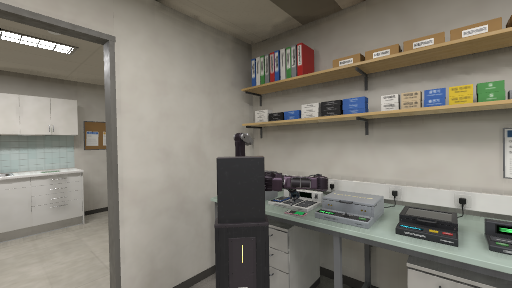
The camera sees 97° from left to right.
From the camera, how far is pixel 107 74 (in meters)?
1.650

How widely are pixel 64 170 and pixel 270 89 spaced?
3728 mm

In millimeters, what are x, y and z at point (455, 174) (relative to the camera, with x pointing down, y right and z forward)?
(211, 1383, 1586)

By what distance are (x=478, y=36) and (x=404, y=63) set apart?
433mm

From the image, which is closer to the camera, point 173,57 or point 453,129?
point 453,129

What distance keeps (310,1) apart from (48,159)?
4.700 meters

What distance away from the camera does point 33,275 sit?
2340 mm

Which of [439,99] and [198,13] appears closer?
[439,99]

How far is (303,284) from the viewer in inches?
74.30

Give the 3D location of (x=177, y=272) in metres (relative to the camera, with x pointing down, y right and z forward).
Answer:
(1.129, -0.690, 2.010)

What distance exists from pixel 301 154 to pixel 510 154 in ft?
4.782

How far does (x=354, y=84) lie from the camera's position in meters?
2.010

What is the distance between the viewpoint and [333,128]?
2.141 metres

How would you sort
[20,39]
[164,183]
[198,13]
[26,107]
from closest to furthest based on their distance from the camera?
[164,183], [198,13], [20,39], [26,107]

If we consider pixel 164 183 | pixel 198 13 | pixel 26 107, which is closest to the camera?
pixel 164 183

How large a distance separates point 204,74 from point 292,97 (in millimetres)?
929

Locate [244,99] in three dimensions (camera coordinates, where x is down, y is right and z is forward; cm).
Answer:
(-52.1, -13.5, 267.7)

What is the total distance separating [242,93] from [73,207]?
11.143 ft

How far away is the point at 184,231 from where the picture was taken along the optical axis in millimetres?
2066

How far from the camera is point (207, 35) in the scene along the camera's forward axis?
7.478 ft

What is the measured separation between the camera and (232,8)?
6.609 ft

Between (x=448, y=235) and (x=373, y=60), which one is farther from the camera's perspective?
(x=373, y=60)

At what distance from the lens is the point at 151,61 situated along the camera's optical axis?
6.076 ft
